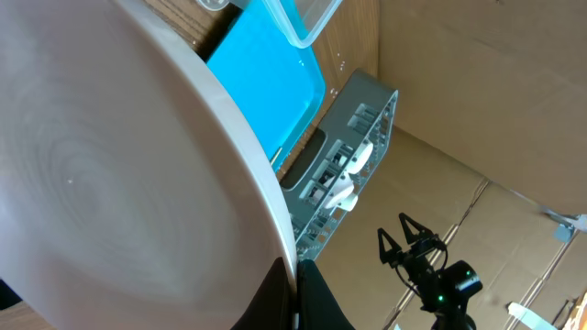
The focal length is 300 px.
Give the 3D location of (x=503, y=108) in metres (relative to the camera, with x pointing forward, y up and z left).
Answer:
(0.642, 0.125, -0.455)

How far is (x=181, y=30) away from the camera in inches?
9.94

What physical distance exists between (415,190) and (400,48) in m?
0.648

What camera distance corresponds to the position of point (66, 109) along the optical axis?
100 millimetres

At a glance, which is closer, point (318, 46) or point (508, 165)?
point (318, 46)

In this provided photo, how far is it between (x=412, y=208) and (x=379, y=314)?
0.421 m

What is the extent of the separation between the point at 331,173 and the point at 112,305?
1.736 feet

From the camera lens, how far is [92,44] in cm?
8.3

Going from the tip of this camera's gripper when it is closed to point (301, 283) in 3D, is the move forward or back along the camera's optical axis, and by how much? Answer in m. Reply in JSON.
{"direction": "back", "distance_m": 0.021}

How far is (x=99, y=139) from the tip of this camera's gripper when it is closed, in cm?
8.2

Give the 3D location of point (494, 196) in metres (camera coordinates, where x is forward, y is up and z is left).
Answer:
(1.090, -0.113, -0.739)

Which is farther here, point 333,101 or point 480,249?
point 480,249

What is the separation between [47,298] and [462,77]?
731 mm

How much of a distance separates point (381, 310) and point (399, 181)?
497mm

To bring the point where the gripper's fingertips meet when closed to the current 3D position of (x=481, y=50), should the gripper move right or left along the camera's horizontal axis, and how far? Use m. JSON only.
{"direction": "right", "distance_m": 0.337}

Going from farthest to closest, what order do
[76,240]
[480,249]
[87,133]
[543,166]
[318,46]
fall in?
[480,249] > [543,166] > [318,46] > [76,240] > [87,133]

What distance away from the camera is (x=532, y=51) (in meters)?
0.469

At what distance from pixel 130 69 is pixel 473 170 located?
125.5 cm

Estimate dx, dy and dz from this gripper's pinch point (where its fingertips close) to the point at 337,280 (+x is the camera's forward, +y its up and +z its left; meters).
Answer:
(1.073, -0.419, -0.167)

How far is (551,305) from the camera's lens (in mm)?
1014

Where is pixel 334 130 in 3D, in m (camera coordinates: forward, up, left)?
(0.648, 0.077, -0.086)

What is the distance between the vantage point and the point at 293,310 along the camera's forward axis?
0.237ft

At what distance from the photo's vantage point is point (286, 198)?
0.643m

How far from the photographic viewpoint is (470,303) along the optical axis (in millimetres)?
1060

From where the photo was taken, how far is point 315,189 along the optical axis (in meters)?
0.640

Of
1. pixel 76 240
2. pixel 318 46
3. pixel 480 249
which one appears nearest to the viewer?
pixel 76 240
